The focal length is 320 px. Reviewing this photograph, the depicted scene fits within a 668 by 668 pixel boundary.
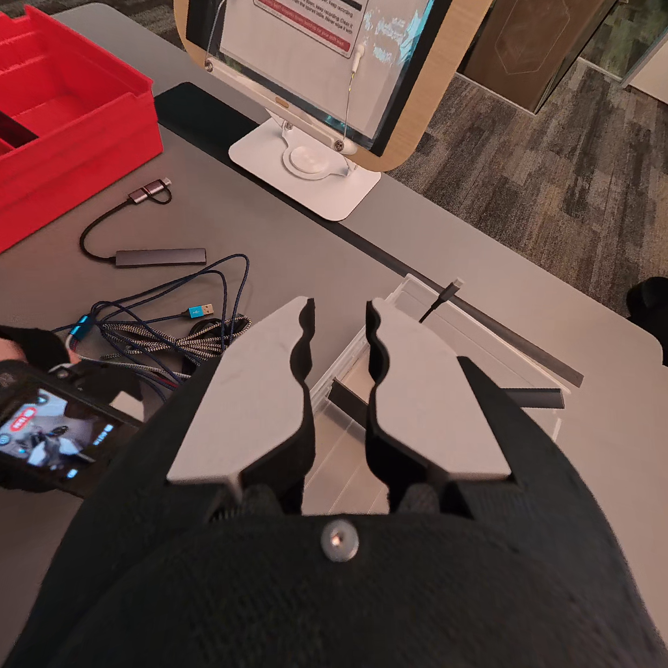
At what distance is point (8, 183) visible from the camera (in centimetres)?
33.9

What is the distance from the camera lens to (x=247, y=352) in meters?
0.098

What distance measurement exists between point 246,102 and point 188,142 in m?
0.151

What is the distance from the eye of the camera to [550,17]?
5.608ft

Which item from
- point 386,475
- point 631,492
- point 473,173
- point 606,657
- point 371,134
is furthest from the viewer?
point 473,173

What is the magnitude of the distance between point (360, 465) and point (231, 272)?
0.962 feet

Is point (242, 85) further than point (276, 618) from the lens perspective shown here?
Yes

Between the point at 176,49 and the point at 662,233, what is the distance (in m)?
2.568

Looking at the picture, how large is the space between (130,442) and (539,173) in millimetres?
2415

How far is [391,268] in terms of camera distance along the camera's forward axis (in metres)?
0.479

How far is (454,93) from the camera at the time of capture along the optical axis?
6.691 ft

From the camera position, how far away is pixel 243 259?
1.450 ft

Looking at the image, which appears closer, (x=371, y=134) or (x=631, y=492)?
(x=371, y=134)

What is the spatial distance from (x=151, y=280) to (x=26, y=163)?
0.162m

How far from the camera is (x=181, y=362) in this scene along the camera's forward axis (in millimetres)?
375

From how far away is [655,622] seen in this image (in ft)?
1.156

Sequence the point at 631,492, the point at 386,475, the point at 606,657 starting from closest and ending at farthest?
the point at 606,657, the point at 386,475, the point at 631,492

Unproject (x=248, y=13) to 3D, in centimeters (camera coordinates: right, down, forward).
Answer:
(-9.4, -35.7, 33.8)

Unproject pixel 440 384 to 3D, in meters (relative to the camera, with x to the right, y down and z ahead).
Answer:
(0.029, 0.013, 0.085)

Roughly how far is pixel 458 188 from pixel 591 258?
791mm

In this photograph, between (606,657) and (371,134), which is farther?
(371,134)

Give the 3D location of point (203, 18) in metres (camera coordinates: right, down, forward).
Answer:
(-0.152, -0.371, 0.359)

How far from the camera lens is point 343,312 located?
436 mm
